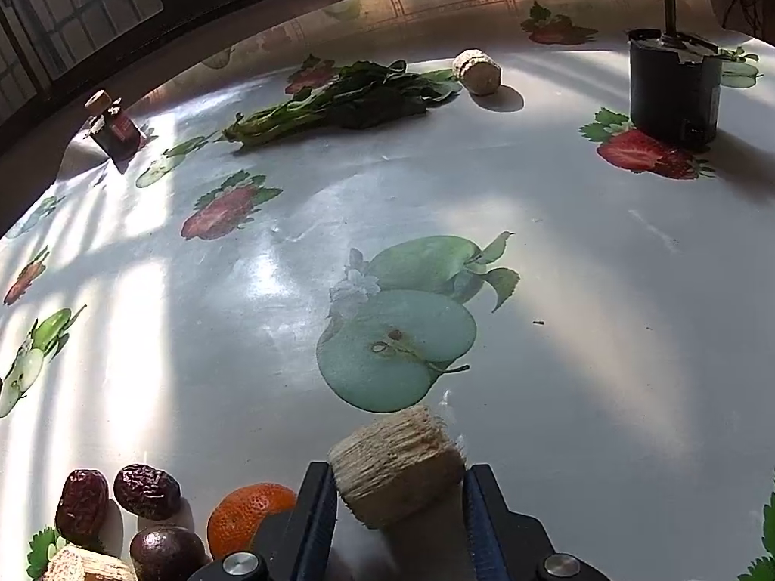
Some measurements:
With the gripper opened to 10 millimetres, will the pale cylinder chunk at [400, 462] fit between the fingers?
no
